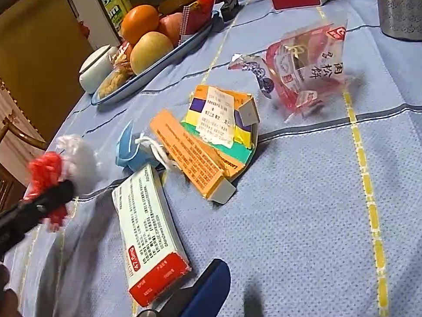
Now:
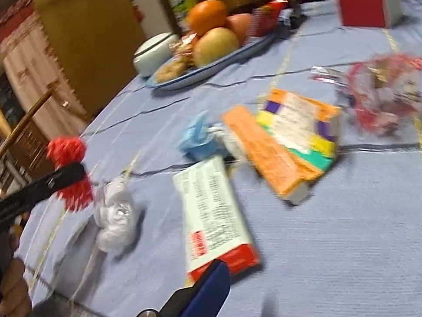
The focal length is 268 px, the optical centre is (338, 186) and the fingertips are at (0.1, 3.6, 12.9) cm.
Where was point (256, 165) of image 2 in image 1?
[182, 169]
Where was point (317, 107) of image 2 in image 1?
[233, 98]
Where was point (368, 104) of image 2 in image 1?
[293, 85]
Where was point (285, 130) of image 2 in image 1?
[210, 127]
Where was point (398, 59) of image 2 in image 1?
[319, 32]
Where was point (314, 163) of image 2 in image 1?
[237, 157]
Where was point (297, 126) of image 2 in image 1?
[219, 120]
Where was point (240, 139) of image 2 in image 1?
[165, 145]
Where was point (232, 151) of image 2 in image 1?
[160, 158]
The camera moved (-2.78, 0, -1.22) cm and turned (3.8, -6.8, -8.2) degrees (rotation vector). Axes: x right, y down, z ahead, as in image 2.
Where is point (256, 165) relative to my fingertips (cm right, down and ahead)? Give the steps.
Match in image 1: (182, 169)
Lens distortion: too large to triangulate
Estimated depth ~ 18.9 cm
Right of the camera ~ -6.0 cm
Down from the camera ~ -1.5 cm
Offset = (right, down, depth) - fingertips = (-6.0, -1.5, 18.9) - (0.1, 3.6, 12.9) = (-6.1, -5.1, 6.0) cm
Between the fingers? no
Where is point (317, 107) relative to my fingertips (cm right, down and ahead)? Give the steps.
Match in image 1: (233, 98)
Lens distortion: too large to triangulate
Estimated depth ~ 19.6 cm
Right of the camera = (x - centre x) * depth / focal length = (317 - 338) * 19.6 / 268 = -1.5 cm
Down from the camera = (y - centre y) * depth / focal length = (107 - 186) * 19.6 / 268 = -5.8 cm
Offset = (right, down, depth) - fingertips = (-1.5, -5.8, 19.6) - (0.1, 3.6, 12.9) = (-1.6, -9.4, 6.7) cm
Between the fingers? no
